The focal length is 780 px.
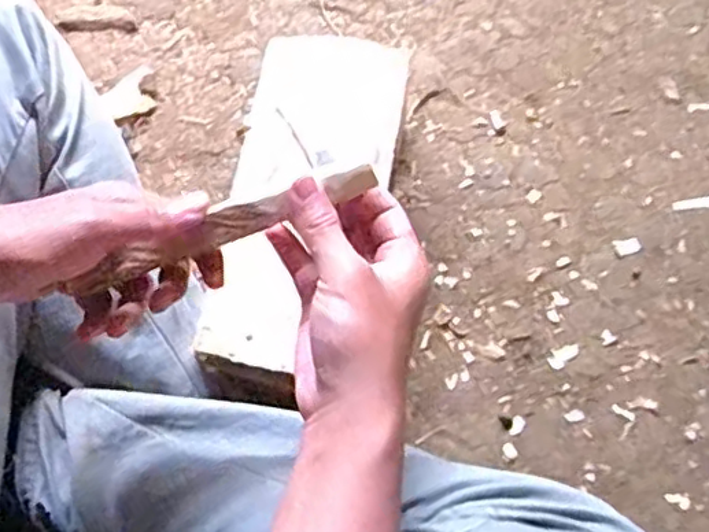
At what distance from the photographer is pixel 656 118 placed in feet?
2.493

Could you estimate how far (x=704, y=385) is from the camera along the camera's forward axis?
0.682 metres

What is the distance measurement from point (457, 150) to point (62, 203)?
1.408 feet

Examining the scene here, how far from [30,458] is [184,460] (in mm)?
116

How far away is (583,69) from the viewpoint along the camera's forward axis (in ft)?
2.534

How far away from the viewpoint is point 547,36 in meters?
0.781

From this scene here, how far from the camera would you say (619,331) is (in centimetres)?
69.3

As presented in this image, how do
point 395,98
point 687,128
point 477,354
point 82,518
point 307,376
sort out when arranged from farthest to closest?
point 687,128 → point 477,354 → point 395,98 → point 82,518 → point 307,376

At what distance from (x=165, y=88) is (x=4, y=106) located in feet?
0.953

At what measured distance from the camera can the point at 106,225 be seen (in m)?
0.388

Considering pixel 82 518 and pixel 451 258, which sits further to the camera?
pixel 451 258

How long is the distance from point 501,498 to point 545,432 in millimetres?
248

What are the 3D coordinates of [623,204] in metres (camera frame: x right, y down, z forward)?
(0.244, -0.056, 0.729)

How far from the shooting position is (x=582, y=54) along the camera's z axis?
0.777 metres

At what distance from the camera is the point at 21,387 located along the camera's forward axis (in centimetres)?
55.6

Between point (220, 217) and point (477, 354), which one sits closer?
point (220, 217)

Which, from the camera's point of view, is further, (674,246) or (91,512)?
(674,246)

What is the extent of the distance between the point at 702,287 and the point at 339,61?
1.229ft

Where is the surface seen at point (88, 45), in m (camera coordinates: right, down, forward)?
(-0.269, -0.223, 0.778)

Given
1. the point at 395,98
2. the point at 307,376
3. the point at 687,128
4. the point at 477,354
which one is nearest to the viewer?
the point at 307,376

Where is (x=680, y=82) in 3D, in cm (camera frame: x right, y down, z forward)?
(31.4, -17.6, 77.4)

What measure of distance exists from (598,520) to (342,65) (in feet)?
1.245

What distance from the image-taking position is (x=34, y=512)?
540 mm
